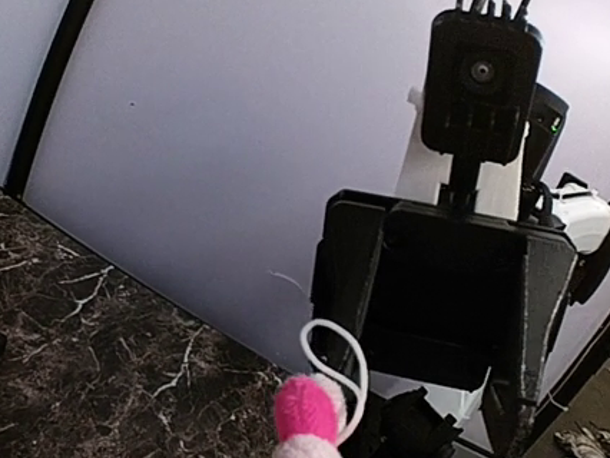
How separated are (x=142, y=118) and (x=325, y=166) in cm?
30.5

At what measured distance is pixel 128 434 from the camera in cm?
46.0

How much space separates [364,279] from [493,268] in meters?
0.06

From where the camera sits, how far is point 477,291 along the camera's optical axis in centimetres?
17.9

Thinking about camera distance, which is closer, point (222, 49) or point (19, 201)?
point (222, 49)

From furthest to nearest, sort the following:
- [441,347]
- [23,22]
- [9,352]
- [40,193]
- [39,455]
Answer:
[40,193]
[23,22]
[9,352]
[39,455]
[441,347]

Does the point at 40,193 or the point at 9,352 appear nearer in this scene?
the point at 9,352

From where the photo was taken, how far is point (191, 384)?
0.59 metres

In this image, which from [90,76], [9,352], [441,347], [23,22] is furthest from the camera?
[90,76]

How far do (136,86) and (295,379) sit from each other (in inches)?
29.19

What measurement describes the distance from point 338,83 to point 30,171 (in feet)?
1.89

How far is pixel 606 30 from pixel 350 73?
0.39m

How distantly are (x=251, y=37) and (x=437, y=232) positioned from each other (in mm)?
597

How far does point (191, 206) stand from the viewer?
75.9 centimetres

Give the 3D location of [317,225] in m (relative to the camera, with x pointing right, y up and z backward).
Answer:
(0.018, 0.005, -0.728)

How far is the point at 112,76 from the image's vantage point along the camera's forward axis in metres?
0.74

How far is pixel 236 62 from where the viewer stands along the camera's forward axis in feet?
2.29

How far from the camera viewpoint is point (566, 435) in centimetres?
295.8

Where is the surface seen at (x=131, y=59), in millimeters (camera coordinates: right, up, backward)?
(-278, 277, -730)

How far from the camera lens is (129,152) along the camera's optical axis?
761 mm

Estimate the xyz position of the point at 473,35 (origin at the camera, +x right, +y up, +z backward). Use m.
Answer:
(0.055, 0.063, -0.145)

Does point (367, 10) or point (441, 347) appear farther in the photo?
point (367, 10)

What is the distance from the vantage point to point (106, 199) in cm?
78.5
